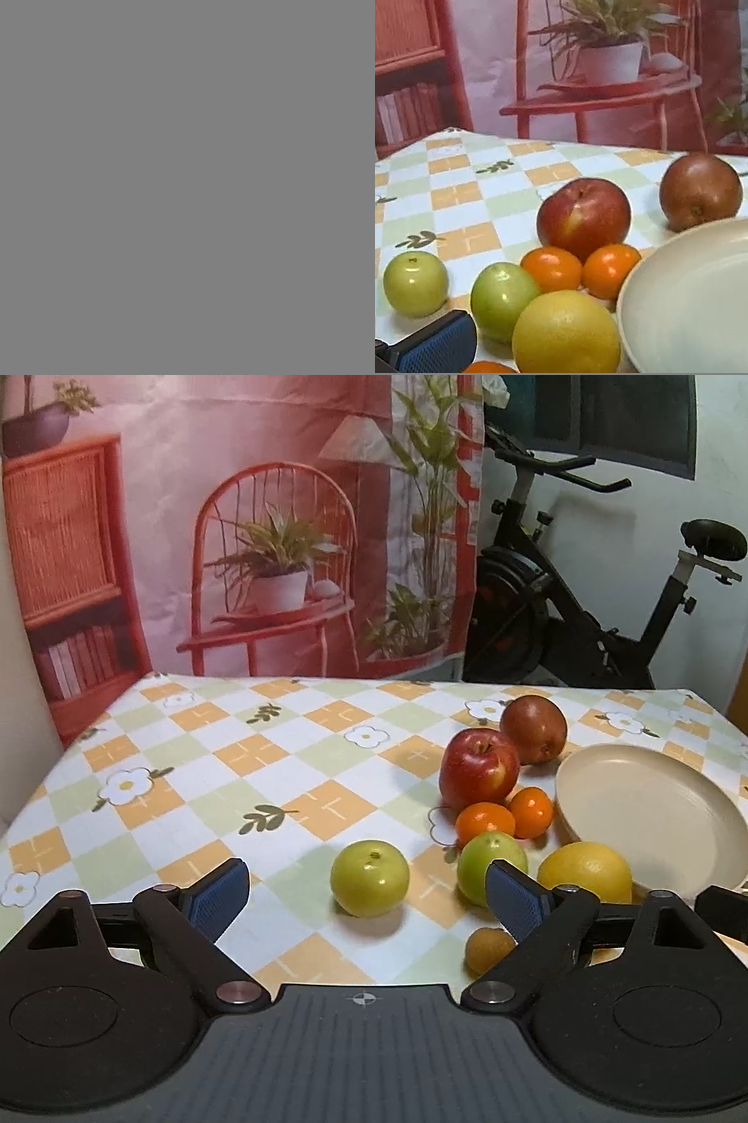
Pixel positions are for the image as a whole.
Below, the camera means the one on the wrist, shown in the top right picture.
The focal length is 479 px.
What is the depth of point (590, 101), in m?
0.998
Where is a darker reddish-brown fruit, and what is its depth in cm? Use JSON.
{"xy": [699, 193], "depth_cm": 35.3}
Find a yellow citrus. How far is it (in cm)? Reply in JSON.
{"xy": [567, 346], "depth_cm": 21.1}
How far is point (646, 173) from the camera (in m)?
0.501
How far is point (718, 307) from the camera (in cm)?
28.9
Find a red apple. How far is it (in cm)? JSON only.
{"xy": [583, 219], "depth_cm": 31.9}
